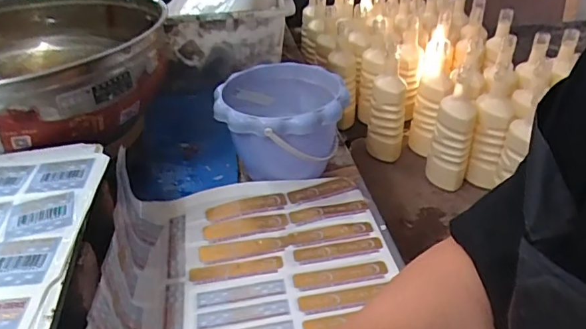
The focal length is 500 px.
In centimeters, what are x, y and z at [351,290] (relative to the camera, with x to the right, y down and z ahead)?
(5.6, 12.1, 47.5)

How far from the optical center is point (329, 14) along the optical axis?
1414 mm

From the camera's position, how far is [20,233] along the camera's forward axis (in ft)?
1.18

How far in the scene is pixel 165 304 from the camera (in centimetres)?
47.4

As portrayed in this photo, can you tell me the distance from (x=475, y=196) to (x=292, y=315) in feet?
2.27

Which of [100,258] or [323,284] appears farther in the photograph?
[323,284]

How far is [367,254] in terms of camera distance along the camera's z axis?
0.51 m

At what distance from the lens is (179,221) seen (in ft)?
1.80

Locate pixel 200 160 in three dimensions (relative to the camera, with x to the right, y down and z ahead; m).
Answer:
(-0.123, -0.005, 0.661)

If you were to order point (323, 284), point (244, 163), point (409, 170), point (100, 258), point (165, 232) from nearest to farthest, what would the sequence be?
point (100, 258) → point (323, 284) → point (165, 232) → point (244, 163) → point (409, 170)

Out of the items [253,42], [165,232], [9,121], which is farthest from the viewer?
[253,42]

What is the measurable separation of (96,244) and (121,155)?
158mm

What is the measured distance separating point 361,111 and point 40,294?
3.405 ft

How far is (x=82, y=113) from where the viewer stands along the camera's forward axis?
0.46 metres

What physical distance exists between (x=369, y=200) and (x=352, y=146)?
64.9 cm

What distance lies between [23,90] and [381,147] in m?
0.87

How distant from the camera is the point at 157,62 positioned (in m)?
0.53

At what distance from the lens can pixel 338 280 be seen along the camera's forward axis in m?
0.49

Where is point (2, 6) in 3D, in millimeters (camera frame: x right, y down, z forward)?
(-363, -198, 627)

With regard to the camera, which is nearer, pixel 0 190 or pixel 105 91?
pixel 0 190

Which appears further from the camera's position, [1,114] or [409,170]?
[409,170]

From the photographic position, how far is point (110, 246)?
405 millimetres

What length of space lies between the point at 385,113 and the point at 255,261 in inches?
25.79
